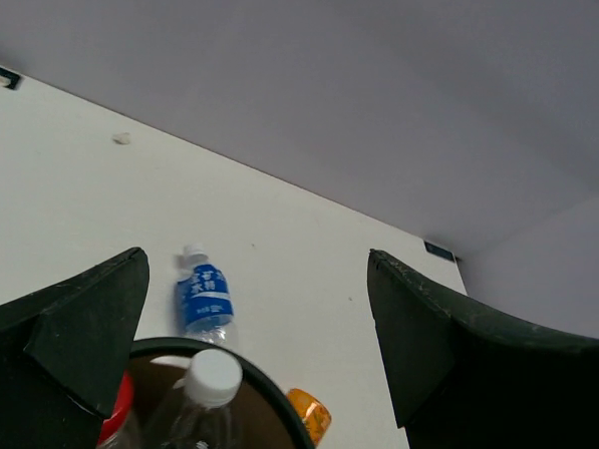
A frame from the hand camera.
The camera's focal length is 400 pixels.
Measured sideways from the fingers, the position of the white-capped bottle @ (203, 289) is 7.9 centimetres left.
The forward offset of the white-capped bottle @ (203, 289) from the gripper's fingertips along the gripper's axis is 15.3 centimetres.
